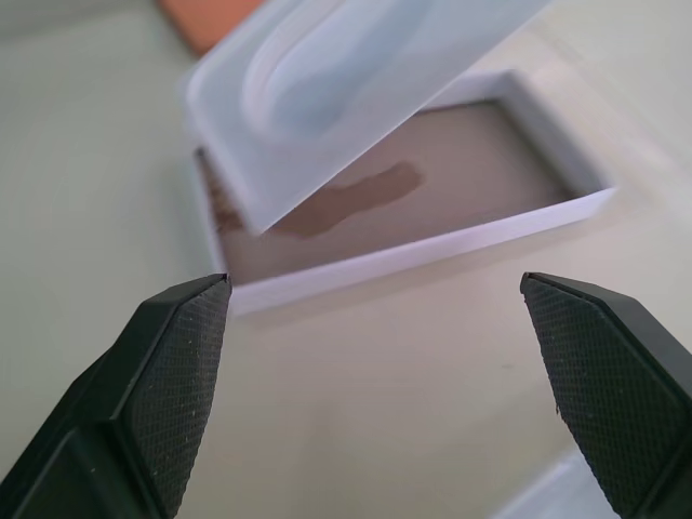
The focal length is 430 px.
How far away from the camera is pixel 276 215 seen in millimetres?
137

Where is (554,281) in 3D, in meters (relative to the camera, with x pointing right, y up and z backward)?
(0.046, -0.005, -0.091)

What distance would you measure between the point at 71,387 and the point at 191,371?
2.0 centimetres

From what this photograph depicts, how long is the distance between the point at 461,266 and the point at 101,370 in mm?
155

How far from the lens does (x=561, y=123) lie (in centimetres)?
25.4

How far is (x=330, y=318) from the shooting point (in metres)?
0.17

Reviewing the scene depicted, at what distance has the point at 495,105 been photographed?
0.834ft

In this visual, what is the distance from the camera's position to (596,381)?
0.07 meters

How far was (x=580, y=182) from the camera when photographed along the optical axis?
22.8 cm

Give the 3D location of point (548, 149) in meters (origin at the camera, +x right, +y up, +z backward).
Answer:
(0.117, 0.062, -0.239)

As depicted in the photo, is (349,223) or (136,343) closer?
(136,343)

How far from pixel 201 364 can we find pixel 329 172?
78mm

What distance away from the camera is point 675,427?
0.06 m

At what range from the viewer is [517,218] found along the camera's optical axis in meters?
0.19

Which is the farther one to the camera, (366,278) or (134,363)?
(366,278)

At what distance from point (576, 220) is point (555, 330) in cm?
15.0

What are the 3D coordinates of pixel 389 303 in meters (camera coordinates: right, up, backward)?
(0.020, -0.018, -0.175)

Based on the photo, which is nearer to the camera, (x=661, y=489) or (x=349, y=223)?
(x=661, y=489)

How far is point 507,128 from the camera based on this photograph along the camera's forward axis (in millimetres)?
245

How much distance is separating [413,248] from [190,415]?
4.93 inches
